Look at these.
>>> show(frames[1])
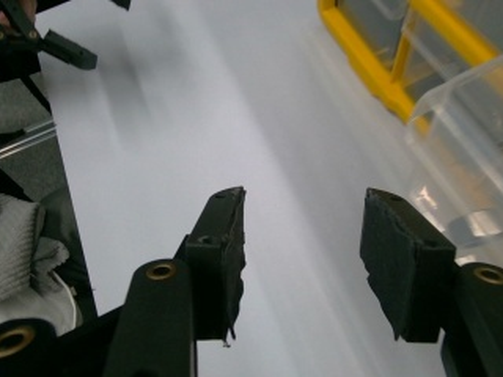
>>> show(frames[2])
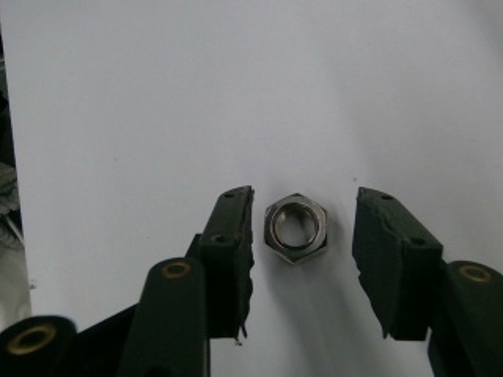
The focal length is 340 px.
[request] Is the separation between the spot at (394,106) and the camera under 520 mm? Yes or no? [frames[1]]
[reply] Yes.
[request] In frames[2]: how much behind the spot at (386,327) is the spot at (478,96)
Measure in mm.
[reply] 49 mm.
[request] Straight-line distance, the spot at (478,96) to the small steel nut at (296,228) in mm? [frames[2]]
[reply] 84 mm.
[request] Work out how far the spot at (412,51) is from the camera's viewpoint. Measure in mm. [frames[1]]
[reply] 267 mm.
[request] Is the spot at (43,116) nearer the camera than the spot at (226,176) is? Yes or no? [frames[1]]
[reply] No.
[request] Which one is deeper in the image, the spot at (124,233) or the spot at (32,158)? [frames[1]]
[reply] The spot at (32,158).
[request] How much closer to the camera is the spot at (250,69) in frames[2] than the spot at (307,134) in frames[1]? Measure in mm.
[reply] 188 mm.
